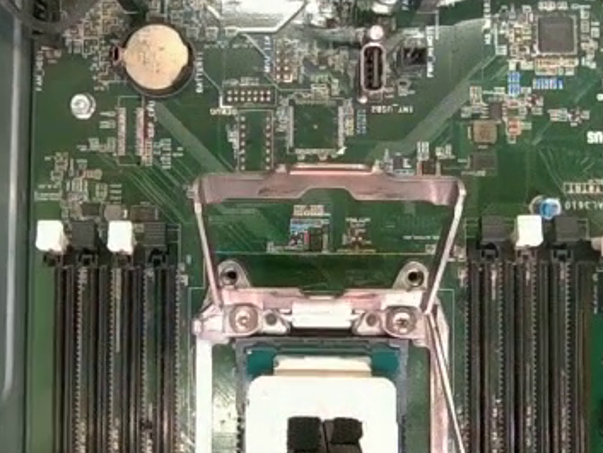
Q: What distance separates the spot at <591, 26> from the cpu cover @ <328, 188>? (in millimetres) Use a full sentence.
A: The spot at <591, 26> and the cpu cover @ <328, 188> are 95 mm apart.
Q: What depth would a depth sensor at the camera report for the cpu cover @ <328, 188>? (in millimetres) Use a full sentence.
A: The camera is separated from the cpu cover @ <328, 188> by 206 mm.
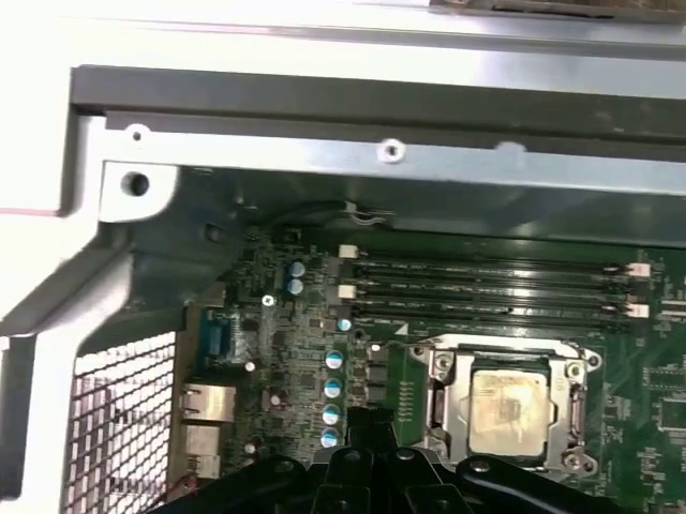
Q: What distance separates the cpu cover @ <446, 369> from the spot at <139, 496>? (in millimetres) Use a full sentence.
A: The cpu cover @ <446, 369> and the spot at <139, 496> are 150 mm apart.
Q: What depth would a depth sensor at the camera report for the cpu cover @ <446, 369>? (in millimetres) Use a full sentence.
A: The camera is separated from the cpu cover @ <446, 369> by 221 mm.
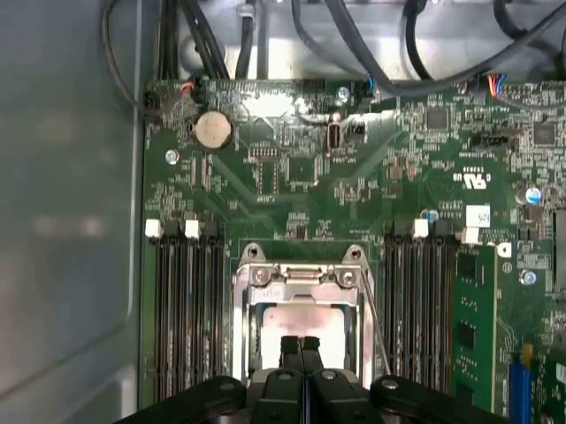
Q: What distance separates the spot at <164, 133> from the spot at <335, 347>? (in millimetres) Use a full sentence.
A: The spot at <164, 133> and the spot at <335, 347> are 149 mm apart.
Q: What depth would a depth sensor at the camera report for the cpu cover @ <296, 276>? (in millimetres) Use a full sentence.
A: The camera is separated from the cpu cover @ <296, 276> by 186 mm.
